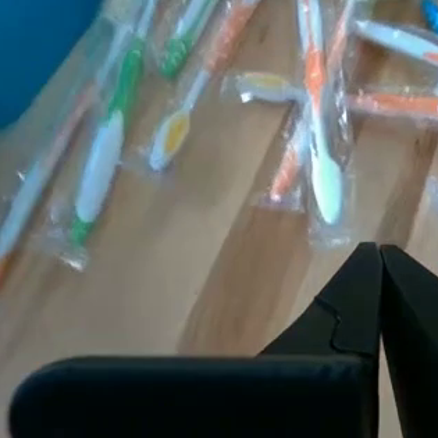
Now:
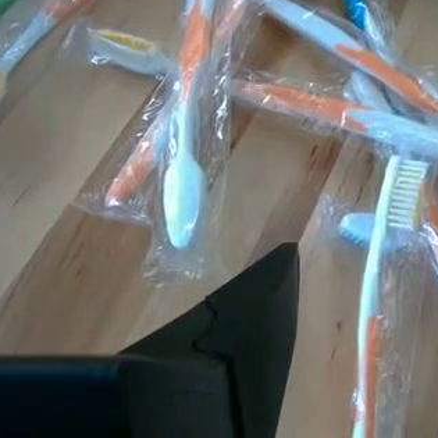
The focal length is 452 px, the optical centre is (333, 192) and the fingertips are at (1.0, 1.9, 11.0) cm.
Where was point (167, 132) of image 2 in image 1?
[306, 143]
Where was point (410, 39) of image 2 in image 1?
out of view
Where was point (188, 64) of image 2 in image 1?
[314, 90]
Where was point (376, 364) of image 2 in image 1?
out of view
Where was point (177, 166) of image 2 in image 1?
[319, 165]
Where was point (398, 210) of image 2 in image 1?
out of view
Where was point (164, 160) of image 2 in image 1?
[309, 163]
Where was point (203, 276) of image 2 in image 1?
[349, 242]
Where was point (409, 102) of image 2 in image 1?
out of view
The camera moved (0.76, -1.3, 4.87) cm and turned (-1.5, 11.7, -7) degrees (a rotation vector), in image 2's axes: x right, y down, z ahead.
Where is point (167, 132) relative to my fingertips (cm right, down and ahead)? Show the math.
Match in image 1: (306, 143)
Lens distortion: small
Without the rotation = (306, 143) rotated by (1.5, -11.7, 7) degrees = (218, 120)
Disparity in x = 218 − 167 = 51 px
Pixels from centre = 218 − 333 = -115 px
Depth = (focal length × move right − pixels from centre × move ahead) / disparity = (452 × 0.76 − (-115) × 4.87) / 51 = (343.52 − (-560.05)) / 51 = 903.57 / 51 = 17.7 cm
Right of the camera = (x − centre x) × depth / focal length = (167 − 333) × 17.7 / 452 = -6.5 cm
Down from the camera = (y − centre y) × depth / focal length = (132 − 192) × 17.7 / 452 = -2.3 cm
Offset = (right, down, depth) − fingertips = (-6.5, -2.3, 17.7) − (1.0, 1.9, 11.0) = (-7.5, -4.2, 6.7) cm
Between the fingers? no
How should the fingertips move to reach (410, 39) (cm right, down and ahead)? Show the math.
Match in image 1: out of view, so can't triangulate
Depth ≈ 26.0 cm
Right of the camera = (x − centre x) × depth / focal length = (410 − 333) × 26.0 / 452 = 4.4 cm
Down from the camera = (y − centre y) × depth / focal length = (39 − 192) × 26.0 / 452 = -8.8 cm
Offset = (right, down, depth) − fingertips = (4.4, -8.8, 26.0) − (1.0, 1.9, 11.0) = (3.4, -10.7, 15.0) cm
Between the fingers? no
